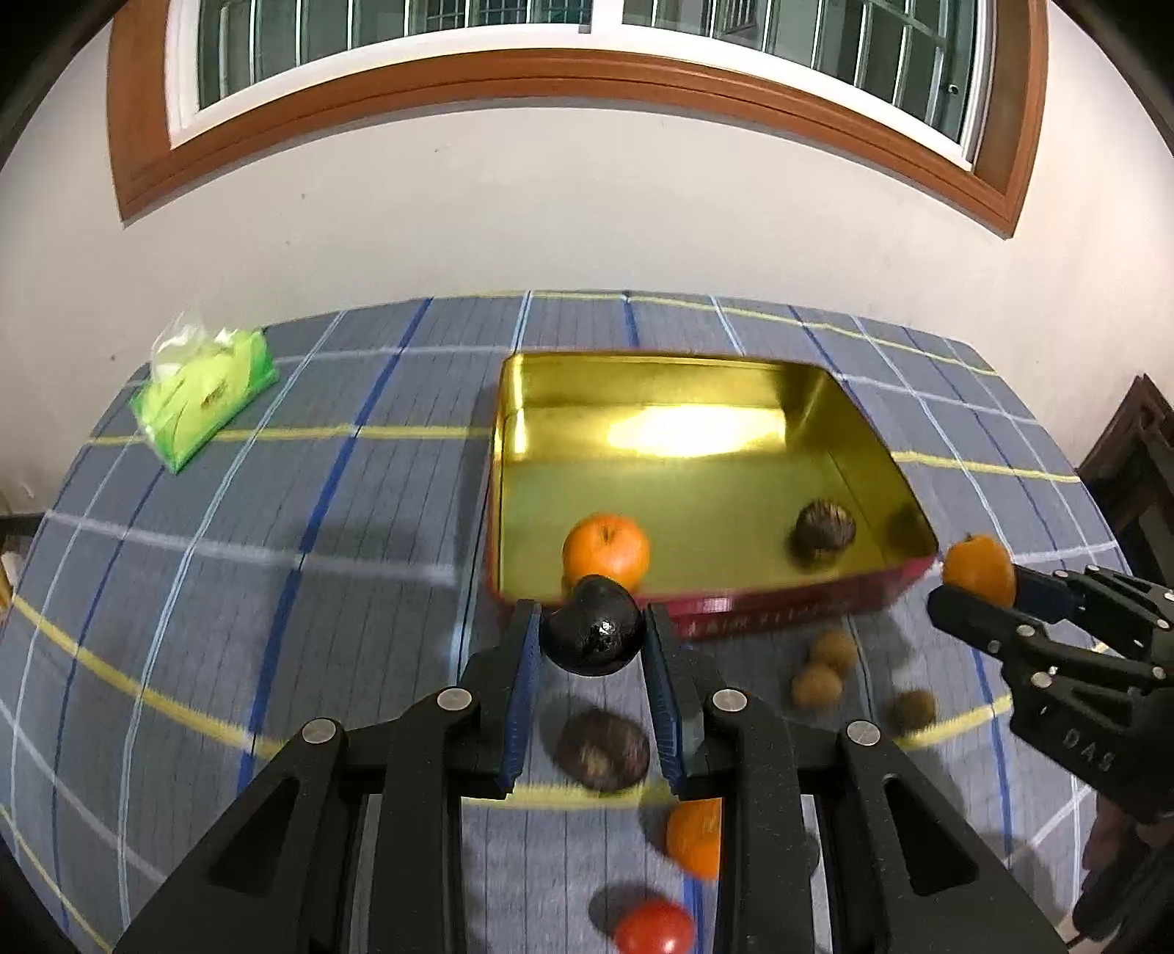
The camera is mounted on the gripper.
If the camera image is displayed rotated a half-turn, which side, left or right, would the green tissue pack at (210, 369) be on relative to the dark fruit at (596, 630)?

right

If a robot asked for the item further right, in the camera's view, chose wrongly, which did it take, the green tissue pack at (210, 369) or the dark fruit at (596, 630)?

the green tissue pack

Picture a shutter sliding up over the image from the bottom. Which gets covered first: the green tissue pack at (210, 369) or the dark fruit at (596, 630)?

the dark fruit

